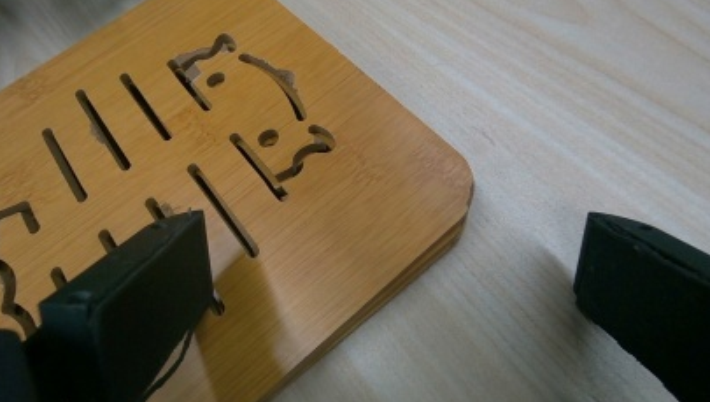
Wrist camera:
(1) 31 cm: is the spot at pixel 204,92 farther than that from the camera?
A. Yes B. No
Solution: B.
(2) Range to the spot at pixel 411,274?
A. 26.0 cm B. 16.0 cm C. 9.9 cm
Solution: C.
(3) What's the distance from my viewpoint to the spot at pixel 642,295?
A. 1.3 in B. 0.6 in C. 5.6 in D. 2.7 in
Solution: D.
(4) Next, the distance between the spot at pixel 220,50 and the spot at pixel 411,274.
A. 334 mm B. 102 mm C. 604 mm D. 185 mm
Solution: B.
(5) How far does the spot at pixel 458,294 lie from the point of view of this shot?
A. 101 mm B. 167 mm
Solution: A.
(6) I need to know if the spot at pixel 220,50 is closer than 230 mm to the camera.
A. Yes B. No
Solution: A.
